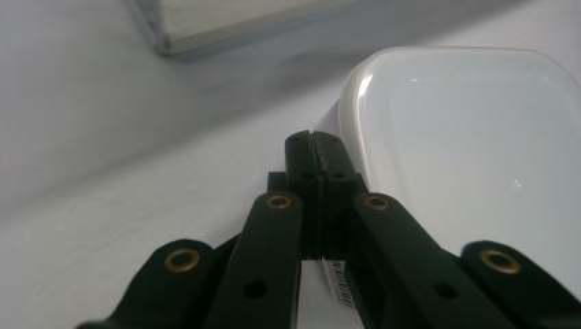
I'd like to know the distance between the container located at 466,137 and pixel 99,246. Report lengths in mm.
211 millimetres
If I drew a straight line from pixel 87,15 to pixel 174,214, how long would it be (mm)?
107 millimetres
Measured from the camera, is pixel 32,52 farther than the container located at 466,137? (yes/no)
no
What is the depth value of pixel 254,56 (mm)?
161 millimetres
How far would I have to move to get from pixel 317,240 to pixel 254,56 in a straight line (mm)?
113 millimetres
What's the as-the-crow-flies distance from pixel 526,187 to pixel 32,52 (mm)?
287 millimetres
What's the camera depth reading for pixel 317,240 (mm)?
88 millimetres
